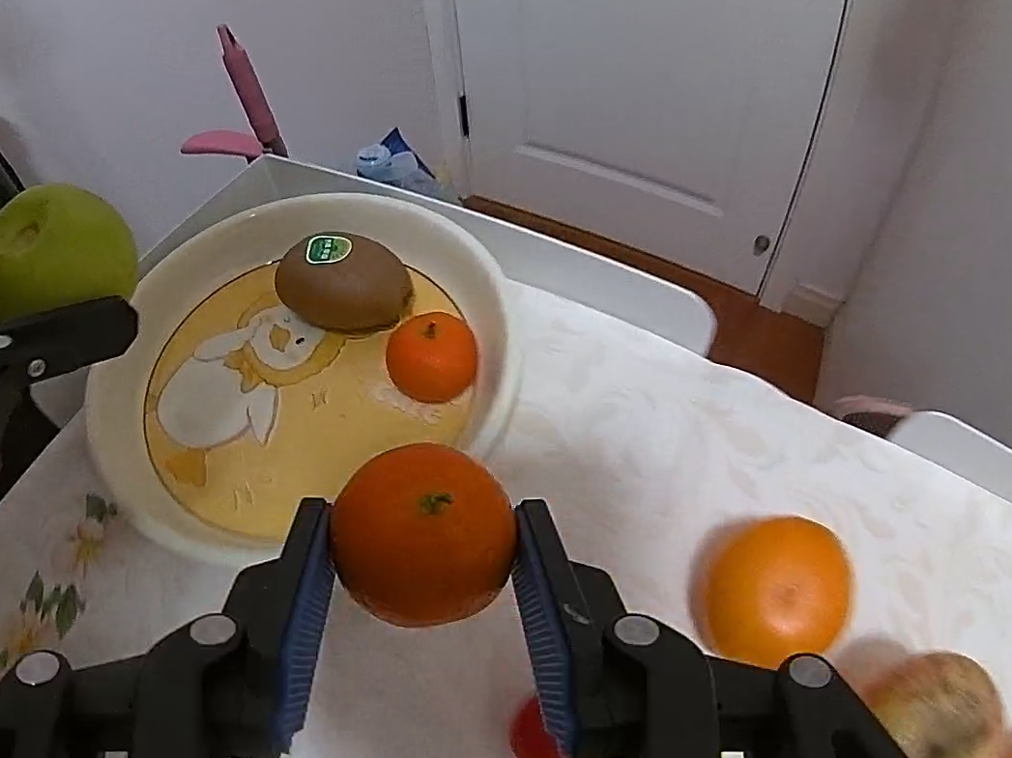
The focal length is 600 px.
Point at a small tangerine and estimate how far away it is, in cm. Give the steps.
Pixel: (432, 357)
Endpoints: (386, 358), (478, 358)
Apparent size = 478 - 386 = 92 px
True size ≈ 3.8 cm
Depth = focal length · true size / apparent size = 600 · 3.8 / 92 = 24.8 cm
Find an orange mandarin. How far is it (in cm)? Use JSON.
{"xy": [424, 533], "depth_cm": 9.8}
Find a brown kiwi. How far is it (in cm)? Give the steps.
Pixel: (342, 285)
Endpoints: (276, 273), (413, 293)
Apparent size = √((413 - 276)² + (293 - 273)²) = 138 px
True size ≈ 6.5 cm
Depth = focal length · true size / apparent size = 600 · 6.5 / 138 = 28.3 cm
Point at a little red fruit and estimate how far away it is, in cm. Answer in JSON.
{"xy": [531, 739], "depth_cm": 15.9}
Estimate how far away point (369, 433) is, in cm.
25.2
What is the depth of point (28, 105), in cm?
54.6
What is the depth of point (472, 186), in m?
1.459
